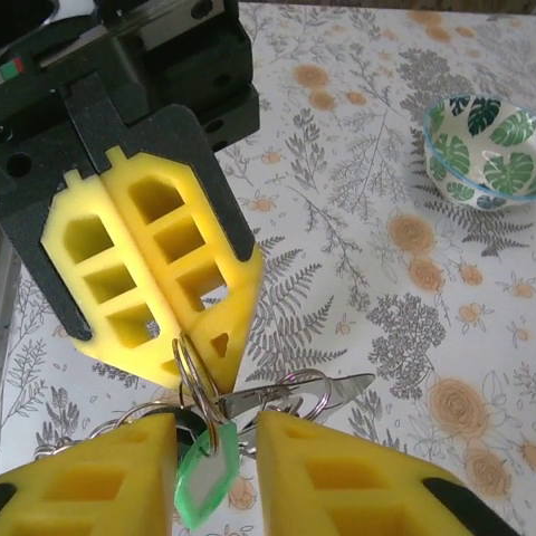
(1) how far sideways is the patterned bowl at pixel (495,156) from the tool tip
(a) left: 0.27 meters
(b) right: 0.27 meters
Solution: b
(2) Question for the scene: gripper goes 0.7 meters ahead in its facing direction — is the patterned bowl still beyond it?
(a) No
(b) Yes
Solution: a
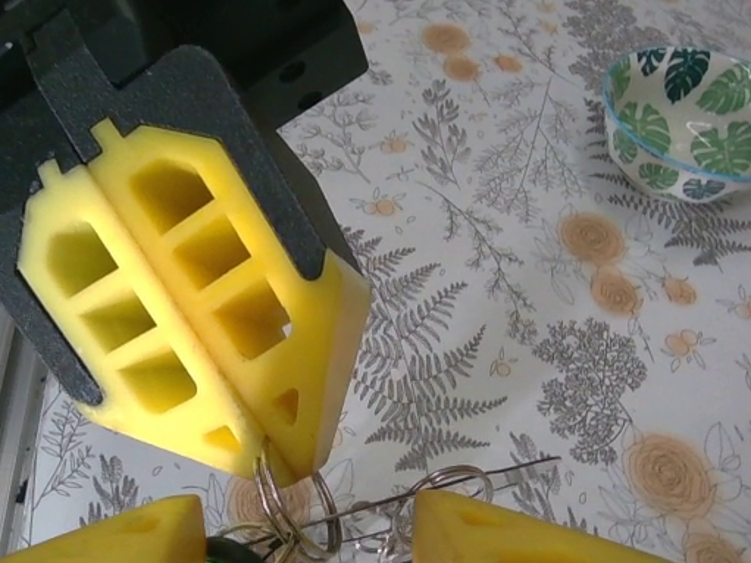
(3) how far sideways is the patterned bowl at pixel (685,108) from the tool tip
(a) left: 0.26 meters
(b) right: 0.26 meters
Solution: b
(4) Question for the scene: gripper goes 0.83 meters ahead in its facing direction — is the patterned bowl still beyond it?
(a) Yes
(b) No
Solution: b
